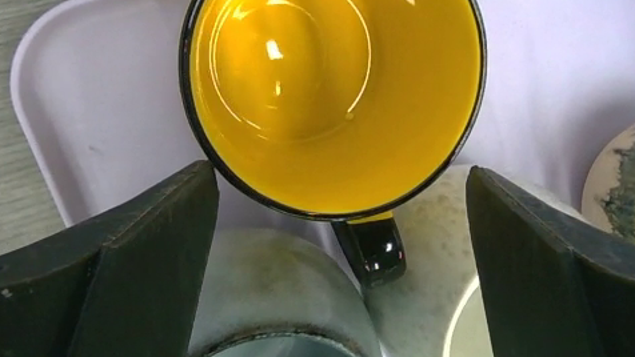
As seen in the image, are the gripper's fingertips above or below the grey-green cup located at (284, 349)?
above
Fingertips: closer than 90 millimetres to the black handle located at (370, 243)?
yes
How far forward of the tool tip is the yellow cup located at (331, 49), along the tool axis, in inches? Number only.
2.8
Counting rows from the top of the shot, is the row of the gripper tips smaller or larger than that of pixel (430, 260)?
smaller
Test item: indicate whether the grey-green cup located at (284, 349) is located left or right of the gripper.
left
